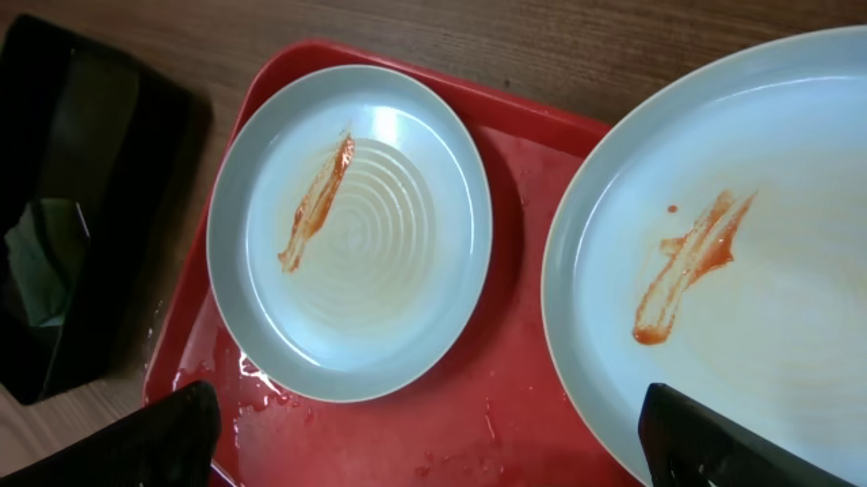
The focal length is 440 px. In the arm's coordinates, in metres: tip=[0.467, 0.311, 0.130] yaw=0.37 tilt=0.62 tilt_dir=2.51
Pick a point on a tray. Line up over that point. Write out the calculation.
Tray: at (480, 426)
Going straight down, the gripper lands at: (525, 333)
Gap right in the image ≈ -0.024 m
Gap up in the image ≈ -0.048 m
Image right, in the arm's axes = (cos(yaw), sin(yaw)) = (cos(0.37), sin(0.37)) = (0.932, 0.362)
Image up, in the arm's axes = (-sin(yaw), cos(yaw)) = (-0.362, 0.932)
Move = gap right · image right + gap up · image up = -0.024 · (0.932, 0.362) + (-0.048) · (-0.362, 0.932) = (-0.005, -0.053) m
New position = tip + move = (0.467, 0.311) + (-0.005, -0.053) = (0.462, 0.258) m
Length of the move = √((-0.005)² + (-0.053)²) = 0.053 m
Lined up before moving (within 0.02 m)? 0.053 ≥ 0.02, so no
